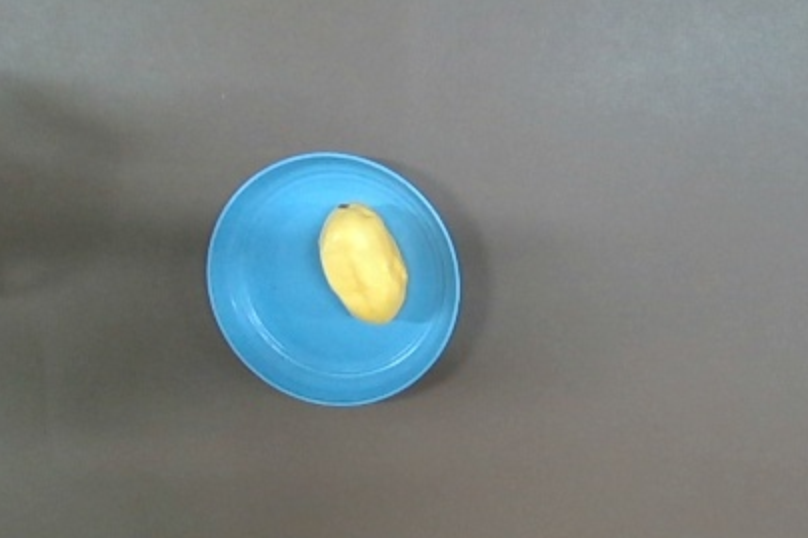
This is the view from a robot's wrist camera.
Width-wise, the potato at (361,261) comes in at 2 in.
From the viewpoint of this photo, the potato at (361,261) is 21 in away.
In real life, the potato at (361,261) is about 4 in long.
